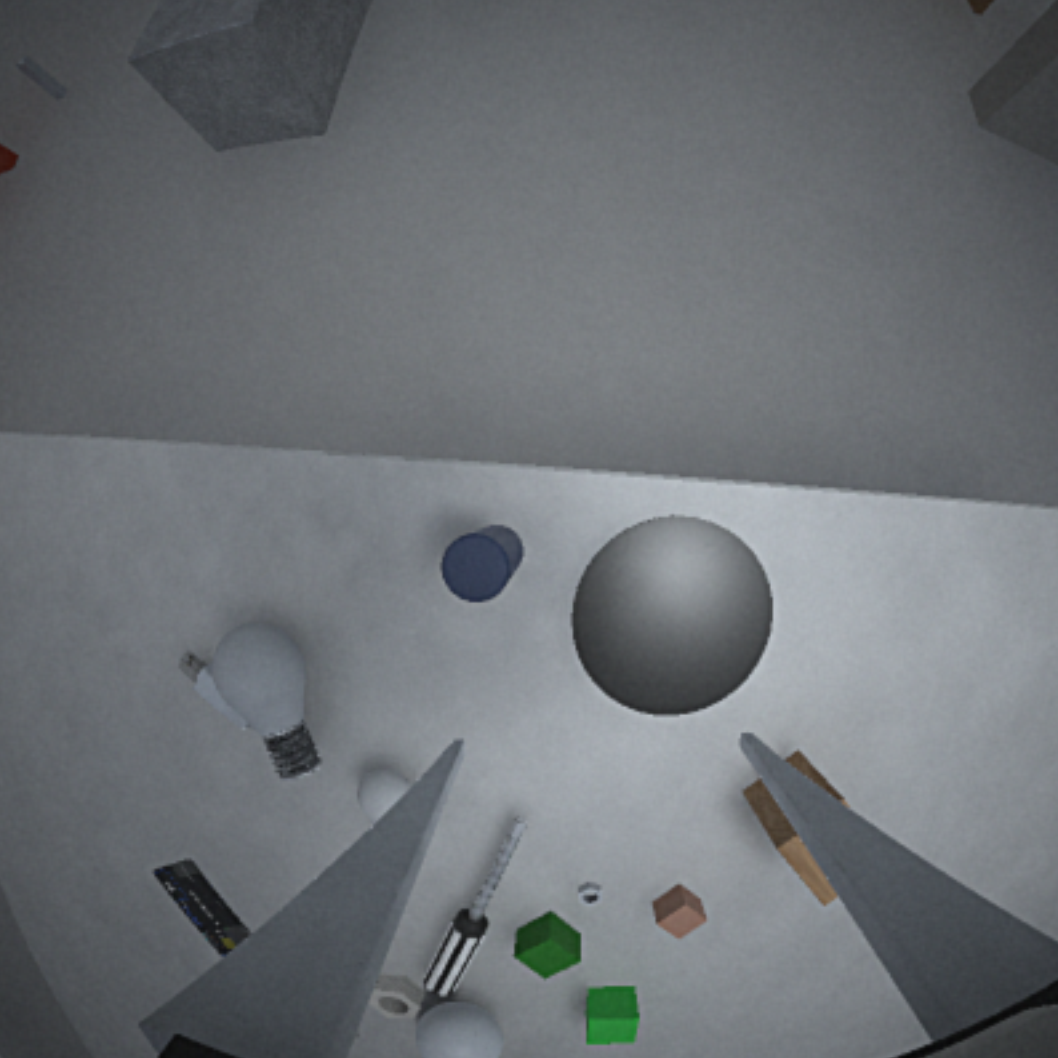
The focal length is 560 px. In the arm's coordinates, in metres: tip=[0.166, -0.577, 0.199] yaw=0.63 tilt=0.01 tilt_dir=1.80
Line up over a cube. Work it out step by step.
Cube: at (678, 912)
Spot straight below the gripper: (588, 647)
Offset right in the picture ≈ 0.050 m
Offset up in the picture ≈ -0.158 m
Picture right, in the arm's axes = (cos(yaw), sin(yaw)) = (cos(0.63), sin(0.63)) = (0.808, 0.589)
Picture up, in the arm's axes = (-sin(yaw), cos(yaw)) = (-0.589, 0.808)
Move = offset right · picture right + offset up · picture up = 0.050 · (0.808, 0.589) + (-0.158) · (-0.589, 0.808) = (0.133, -0.098) m
Target = tip + move = (0.166, -0.577) + (0.133, -0.098) = (0.299, -0.675) m
Distance to move = √(0.133² + (-0.098)²) = 0.165 m
Lined up already (within 0.02 m)? 0.165 ≥ 0.02, so no
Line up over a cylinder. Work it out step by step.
Cylinder: at (481, 563)
Spot straight below the gripper: (588, 647)
Offset right in the picture ≈ -0.040 m
Offset up in the picture ≈ 0.049 m
Picture right, in the arm's axes = (cos(yaw), sin(yaw)) = (cos(0.63), sin(0.63)) = (0.808, 0.589)
Picture up, in the arm's axes = (-sin(yaw), cos(yaw)) = (-0.589, 0.808)
Move = offset right · picture right + offset up · picture up = -0.040 · (0.808, 0.589) + 0.049 · (-0.589, 0.808) = (-0.061, 0.016) m
Target = tip + move = (0.166, -0.577) + (-0.061, 0.016) = (0.105, -0.561) m
Distance to move = √((-0.061)² + 0.016²) = 0.063 m
Lined up already (within 0.02 m)? 0.063 ≥ 0.02, so no
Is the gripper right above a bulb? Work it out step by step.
Bulb: at (382, 792)
Spot straight below the gripper: (588, 647)
Offset right in the picture ≈ -0.101 m
Offset up in the picture ≈ -0.072 m
Picture right, in the arm's axes = (cos(yaw), sin(yaw)) = (cos(0.63), sin(0.63)) = (0.808, 0.589)
Picture up, in the arm's axes = (-sin(yaw), cos(yaw)) = (-0.589, 0.808)
Move = offset right · picture right + offset up · picture up = -0.101 · (0.808, 0.589) + (-0.072) · (-0.589, 0.808) = (-0.039, -0.118) m
Target = tip + move = (0.166, -0.577) + (-0.039, -0.118) = (0.127, -0.695) m
Distance to move = √((-0.039)² + (-0.118)²) = 0.124 m
Lined up (within 0.02 m)? 0.124 ≥ 0.02, so no
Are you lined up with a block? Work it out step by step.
Block: at (547, 944)
Spot straight below the gripper: (588, 647)
Offset right in the picture ≈ -0.022 m
Offset up in the picture ≈ -0.173 m
Picture right, in the arm's axes = (cos(yaw), sin(yaw)) = (cos(0.63), sin(0.63)) = (0.808, 0.589)
Picture up, in the arm's axes = (-sin(yaw), cos(yaw)) = (-0.589, 0.808)
Move = offset right · picture right + offset up · picture up = -0.022 · (0.808, 0.589) + (-0.173) · (-0.589, 0.808) = (0.084, -0.153) m
Target = tip + move = (0.166, -0.577) + (0.084, -0.153) = (0.250, -0.730) m
Distance to move = √(0.084² + (-0.153)²) = 0.175 m
Lined up (within 0.02 m)? 0.175 ≥ 0.02, so no
